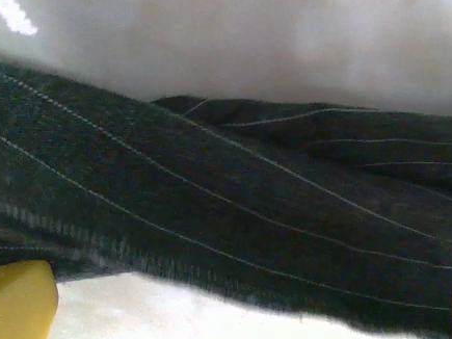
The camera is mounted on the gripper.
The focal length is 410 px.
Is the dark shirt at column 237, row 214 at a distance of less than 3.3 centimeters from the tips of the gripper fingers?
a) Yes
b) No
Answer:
a)
